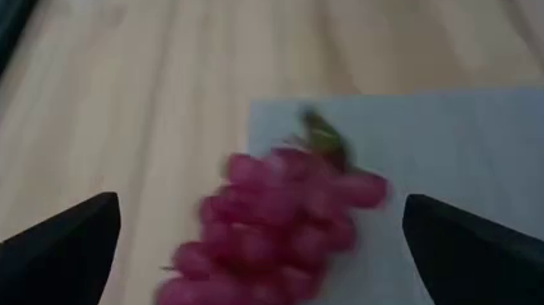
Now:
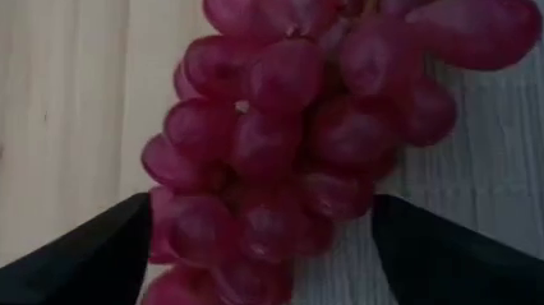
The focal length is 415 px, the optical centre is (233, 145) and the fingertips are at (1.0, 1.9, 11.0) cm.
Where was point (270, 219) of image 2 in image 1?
[264, 292]
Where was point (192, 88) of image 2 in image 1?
[215, 213]
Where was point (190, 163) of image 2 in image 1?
[208, 260]
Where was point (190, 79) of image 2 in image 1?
[215, 208]
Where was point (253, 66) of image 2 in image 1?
[255, 202]
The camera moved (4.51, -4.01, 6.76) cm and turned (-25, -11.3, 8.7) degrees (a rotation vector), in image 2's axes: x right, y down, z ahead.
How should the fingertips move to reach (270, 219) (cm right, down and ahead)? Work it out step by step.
Match in image 1: (264, 292)
Lens distortion: small
With the camera's turn undone = (264, 292) rotated by (25, 11.3, -8.7) degrees = (354, 95)
Disparity in y = 95 - 219 = -124 px
Pixels from centre = 95 - 145 = -50 px
Depth = (focal length * move down - pixels from centre * move ahead) / disparity = (415 * (-4.01) - (-50) * 6.76) / (-124) = (-1664.15 - (-338)) / (-124) = -1326.15 / (-124) = 10.7 cm
Right of the camera = (x - centre x) * depth / focal length = (270 - 233) * 10.7 / 415 = 1.0 cm
Down from the camera = (y - centre y) * depth / focal length = (219 - 145) * 10.7 / 415 = 1.9 cm
From the fingertips = (right, down, depth) - fingertips = (1.0, 1.9, 10.7) - (1.0, 1.9, 11.0) = (0.0, 0.0, -0.3) cm
Between the fingers? yes
